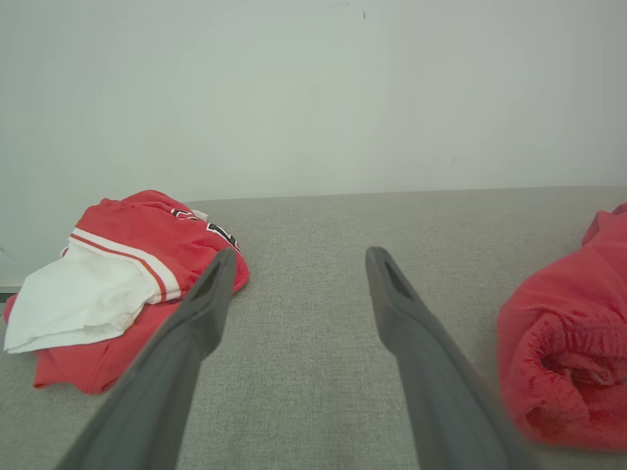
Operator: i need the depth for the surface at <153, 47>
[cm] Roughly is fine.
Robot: 54 centimetres
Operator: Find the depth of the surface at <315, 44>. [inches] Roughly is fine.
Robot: 21 inches
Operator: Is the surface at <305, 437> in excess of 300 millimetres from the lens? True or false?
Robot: false
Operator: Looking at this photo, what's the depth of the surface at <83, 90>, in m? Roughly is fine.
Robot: 0.56 metres
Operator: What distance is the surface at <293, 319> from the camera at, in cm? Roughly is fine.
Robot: 25 centimetres
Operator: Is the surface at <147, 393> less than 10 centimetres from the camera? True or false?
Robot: true
